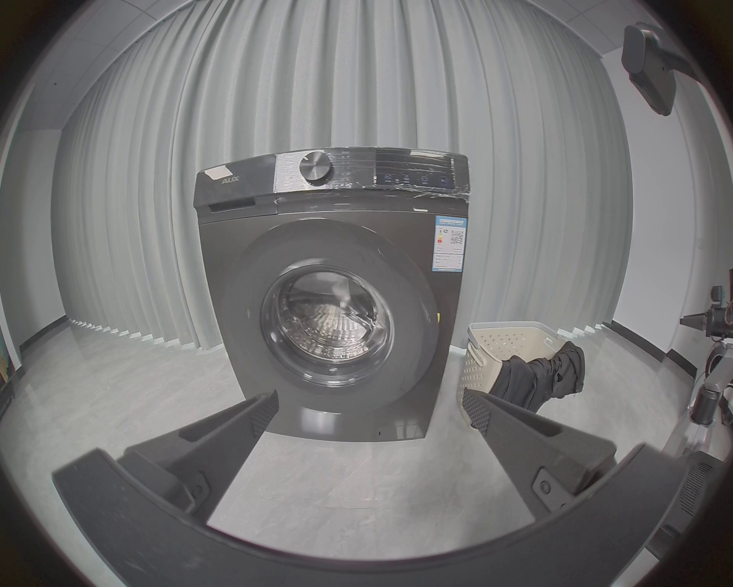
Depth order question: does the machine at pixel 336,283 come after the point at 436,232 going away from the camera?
yes
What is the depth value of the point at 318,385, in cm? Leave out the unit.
45.7
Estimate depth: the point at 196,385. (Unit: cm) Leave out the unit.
74.8
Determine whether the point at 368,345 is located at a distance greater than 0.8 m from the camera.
no
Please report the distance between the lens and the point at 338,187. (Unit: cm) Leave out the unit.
32.5
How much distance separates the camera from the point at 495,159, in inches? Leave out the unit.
31.2
